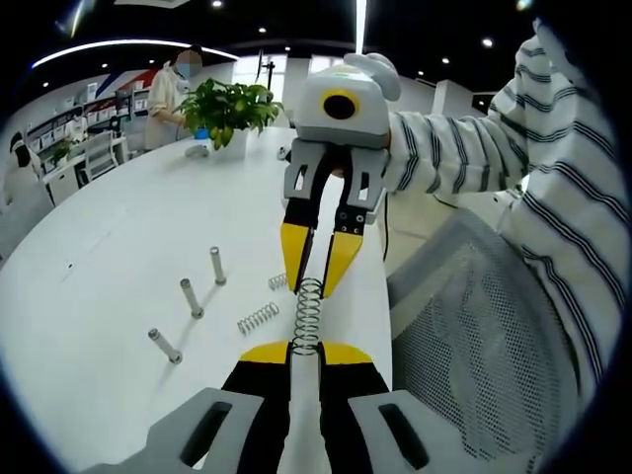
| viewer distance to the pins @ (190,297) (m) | 0.20 |
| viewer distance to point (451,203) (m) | 2.98 |
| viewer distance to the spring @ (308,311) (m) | 0.14 |
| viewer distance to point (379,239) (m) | 0.41 |
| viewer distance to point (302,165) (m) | 0.16 |
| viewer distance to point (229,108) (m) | 0.55 |
